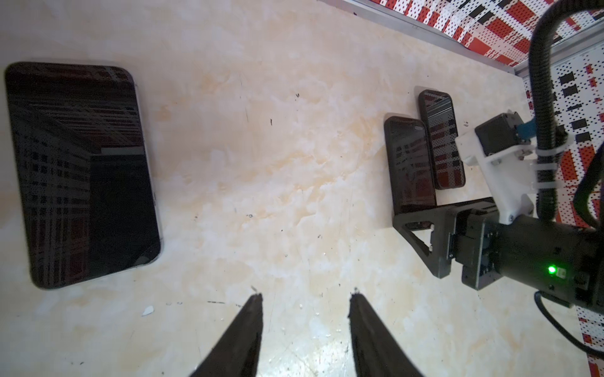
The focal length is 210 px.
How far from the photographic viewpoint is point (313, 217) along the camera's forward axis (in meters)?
0.23

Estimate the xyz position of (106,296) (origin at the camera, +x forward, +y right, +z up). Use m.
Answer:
(0.152, -0.143, -0.074)

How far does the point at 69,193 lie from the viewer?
0.14m

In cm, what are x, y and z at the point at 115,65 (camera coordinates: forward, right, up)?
(17.5, -15.7, 9.3)

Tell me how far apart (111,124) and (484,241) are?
312 mm

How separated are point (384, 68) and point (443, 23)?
0.23 metres

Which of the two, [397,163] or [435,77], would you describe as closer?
[397,163]

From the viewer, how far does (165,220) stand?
0.17 m

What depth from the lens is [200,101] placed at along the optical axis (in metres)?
0.20

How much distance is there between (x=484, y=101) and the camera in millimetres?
437

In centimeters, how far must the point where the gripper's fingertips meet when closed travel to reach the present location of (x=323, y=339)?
15.6

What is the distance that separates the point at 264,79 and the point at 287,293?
0.688 feet

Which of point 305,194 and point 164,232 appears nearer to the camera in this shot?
point 164,232

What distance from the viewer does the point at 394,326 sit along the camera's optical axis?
255 millimetres

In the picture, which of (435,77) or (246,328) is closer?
(246,328)

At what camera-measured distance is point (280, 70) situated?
0.24 m

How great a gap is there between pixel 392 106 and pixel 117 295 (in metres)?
0.36

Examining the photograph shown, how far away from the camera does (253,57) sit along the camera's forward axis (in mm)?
228

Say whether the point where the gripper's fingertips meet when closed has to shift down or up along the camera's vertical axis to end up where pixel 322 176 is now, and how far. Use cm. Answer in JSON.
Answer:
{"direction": "up", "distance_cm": 6.2}

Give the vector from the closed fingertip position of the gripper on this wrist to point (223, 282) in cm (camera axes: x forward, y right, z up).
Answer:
(9.1, -7.1, -2.8)

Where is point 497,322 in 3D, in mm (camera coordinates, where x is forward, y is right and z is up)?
(344, 312, -207)

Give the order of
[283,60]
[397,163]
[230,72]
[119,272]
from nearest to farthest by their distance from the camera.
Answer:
[119,272], [230,72], [283,60], [397,163]

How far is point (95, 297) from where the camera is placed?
14.9 centimetres

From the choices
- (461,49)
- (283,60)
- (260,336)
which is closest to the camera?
(260,336)

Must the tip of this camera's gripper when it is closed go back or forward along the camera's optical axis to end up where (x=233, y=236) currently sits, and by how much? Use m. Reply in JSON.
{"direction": "forward", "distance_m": 0.100}

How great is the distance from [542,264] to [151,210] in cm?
30.6

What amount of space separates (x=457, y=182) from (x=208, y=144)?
0.36 meters
